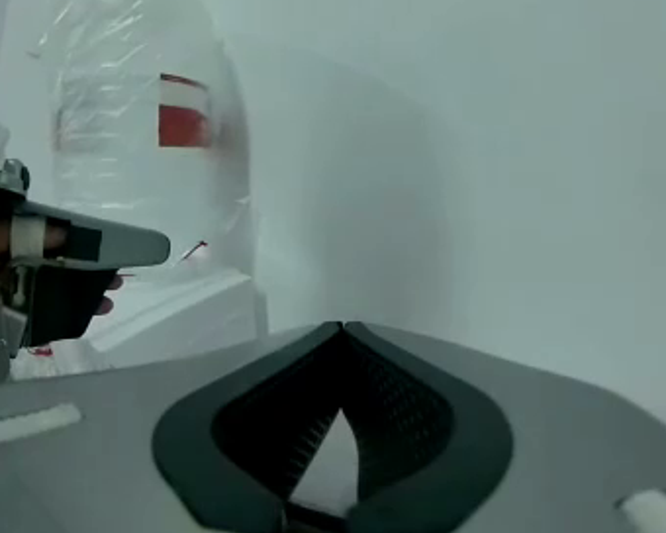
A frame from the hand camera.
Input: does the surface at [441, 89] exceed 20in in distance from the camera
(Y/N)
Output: N
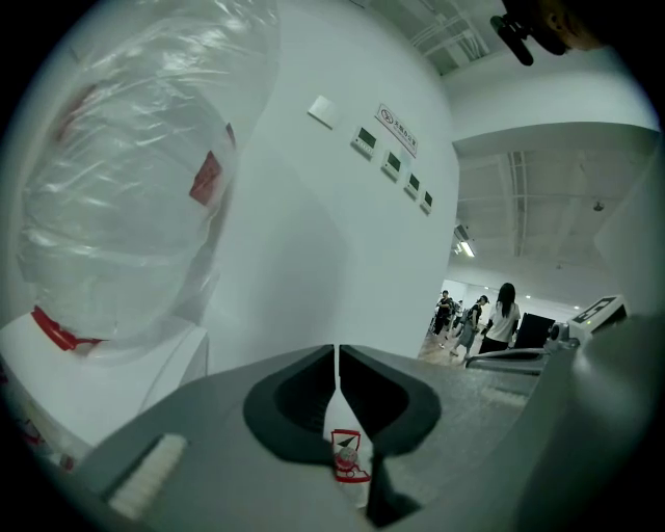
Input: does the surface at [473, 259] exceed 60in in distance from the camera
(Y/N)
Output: Y
